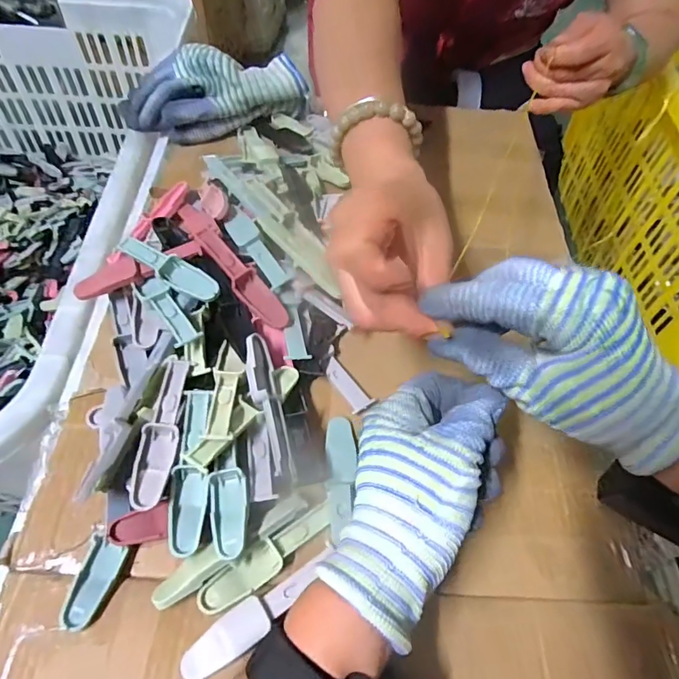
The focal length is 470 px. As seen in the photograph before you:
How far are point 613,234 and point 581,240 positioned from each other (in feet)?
0.457

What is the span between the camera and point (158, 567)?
30.5 cm

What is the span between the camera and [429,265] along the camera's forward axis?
0.268 metres

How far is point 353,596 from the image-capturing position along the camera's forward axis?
0.653 ft

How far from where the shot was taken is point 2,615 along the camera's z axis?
28.1cm

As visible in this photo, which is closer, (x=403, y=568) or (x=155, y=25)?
(x=403, y=568)

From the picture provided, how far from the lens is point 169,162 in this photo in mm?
541

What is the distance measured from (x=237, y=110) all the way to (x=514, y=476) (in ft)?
1.535

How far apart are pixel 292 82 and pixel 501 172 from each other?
26.3 centimetres

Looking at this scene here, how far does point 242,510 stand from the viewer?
0.295 m

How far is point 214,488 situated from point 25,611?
12.8 centimetres

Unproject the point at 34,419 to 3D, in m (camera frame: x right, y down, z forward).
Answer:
(-0.239, 0.063, 0.369)

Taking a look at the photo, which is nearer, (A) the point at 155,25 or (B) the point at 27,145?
(A) the point at 155,25

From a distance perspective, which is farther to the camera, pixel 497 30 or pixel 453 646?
pixel 497 30

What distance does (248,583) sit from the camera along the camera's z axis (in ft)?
0.965

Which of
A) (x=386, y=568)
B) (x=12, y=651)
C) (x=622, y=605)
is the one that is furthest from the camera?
(x=622, y=605)

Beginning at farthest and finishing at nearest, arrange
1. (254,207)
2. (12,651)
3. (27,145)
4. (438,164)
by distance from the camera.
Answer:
(27,145)
(438,164)
(254,207)
(12,651)

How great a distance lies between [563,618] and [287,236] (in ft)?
1.137

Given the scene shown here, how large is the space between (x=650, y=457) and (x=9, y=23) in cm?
113.4

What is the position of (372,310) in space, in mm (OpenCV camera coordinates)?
(18, -16, 256)

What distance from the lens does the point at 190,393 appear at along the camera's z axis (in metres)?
0.328

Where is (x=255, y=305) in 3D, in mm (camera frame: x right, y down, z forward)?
(-69, -28, 385)

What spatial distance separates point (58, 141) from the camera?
0.987 metres
